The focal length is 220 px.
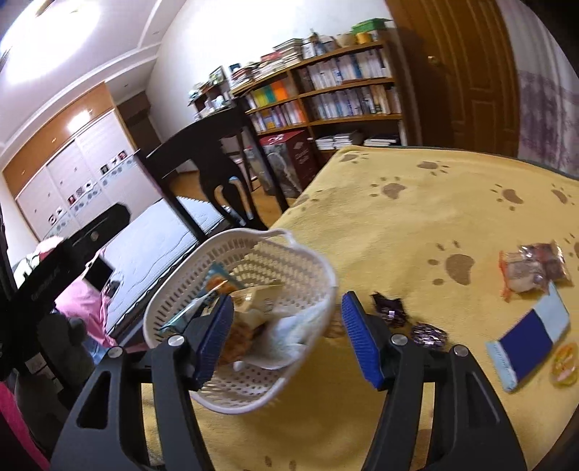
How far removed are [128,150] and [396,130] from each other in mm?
3825

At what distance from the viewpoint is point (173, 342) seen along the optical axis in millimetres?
70

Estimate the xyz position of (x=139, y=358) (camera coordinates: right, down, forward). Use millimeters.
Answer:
(-59, 48, 64)

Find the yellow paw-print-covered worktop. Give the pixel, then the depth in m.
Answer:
[416,225], 0.261 m

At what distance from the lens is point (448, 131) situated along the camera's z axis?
113.7 cm

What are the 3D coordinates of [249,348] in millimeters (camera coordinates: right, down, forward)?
(-31, 90, 165)

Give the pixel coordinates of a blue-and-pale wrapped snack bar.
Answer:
(528,340)

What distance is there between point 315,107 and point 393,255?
1.74 metres

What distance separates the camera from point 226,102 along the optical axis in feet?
7.40

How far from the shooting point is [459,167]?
30.7 centimetres

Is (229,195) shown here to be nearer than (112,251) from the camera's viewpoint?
Yes

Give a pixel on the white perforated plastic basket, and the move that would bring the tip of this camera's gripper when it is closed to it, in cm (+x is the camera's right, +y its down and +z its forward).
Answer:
(318, 279), offset (2.8, 0.2, 7.7)

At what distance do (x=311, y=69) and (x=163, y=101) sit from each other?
3.76 m

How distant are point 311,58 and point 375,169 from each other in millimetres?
1440

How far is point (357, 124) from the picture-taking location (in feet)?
5.14

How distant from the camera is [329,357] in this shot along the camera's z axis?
187mm

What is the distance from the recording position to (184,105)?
9.957ft

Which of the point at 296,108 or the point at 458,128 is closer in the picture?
the point at 458,128

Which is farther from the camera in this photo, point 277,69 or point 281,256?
point 277,69

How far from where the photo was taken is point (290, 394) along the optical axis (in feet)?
0.56
